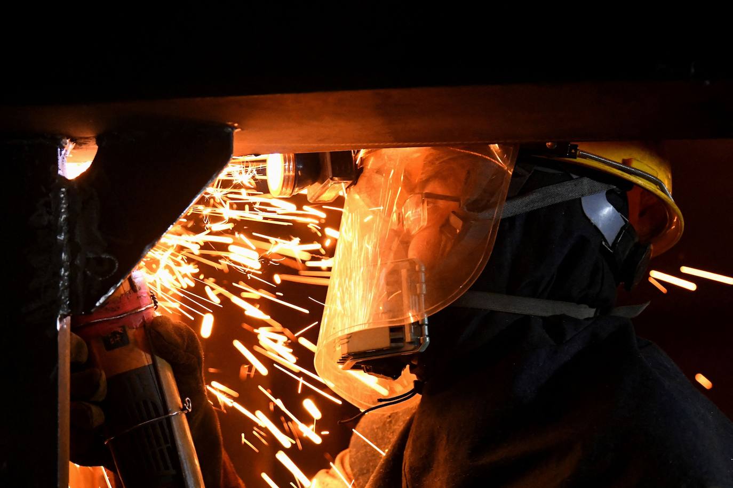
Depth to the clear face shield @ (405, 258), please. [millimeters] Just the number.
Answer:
763
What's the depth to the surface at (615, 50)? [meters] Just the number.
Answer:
0.484
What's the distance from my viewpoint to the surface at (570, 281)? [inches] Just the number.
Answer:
30.7
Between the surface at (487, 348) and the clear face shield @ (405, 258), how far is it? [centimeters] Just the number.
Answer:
12.6
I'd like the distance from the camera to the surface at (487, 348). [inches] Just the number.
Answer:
31.1
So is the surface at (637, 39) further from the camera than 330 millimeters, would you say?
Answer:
yes
